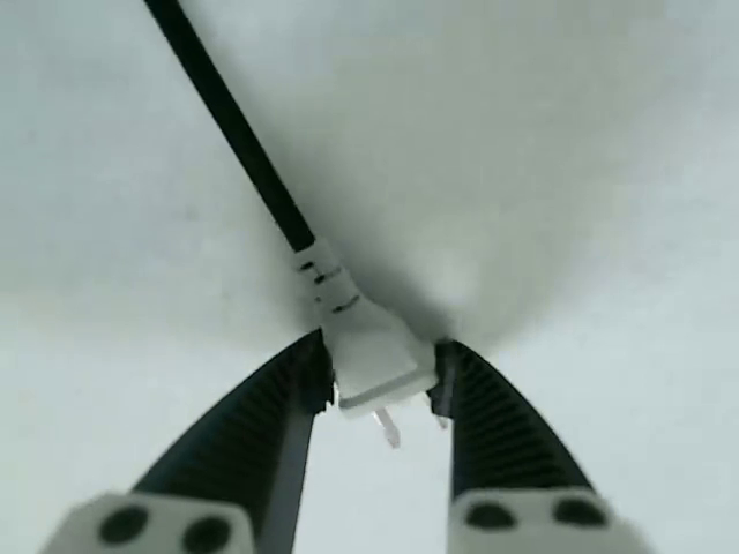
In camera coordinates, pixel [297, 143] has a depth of 3.9 inches.
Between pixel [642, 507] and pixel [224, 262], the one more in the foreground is pixel [224, 262].
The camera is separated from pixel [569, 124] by 3.8 inches.
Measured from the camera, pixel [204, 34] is 3.6 inches away.
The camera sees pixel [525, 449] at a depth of 3.5 inches.
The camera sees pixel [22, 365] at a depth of 5.0 inches.
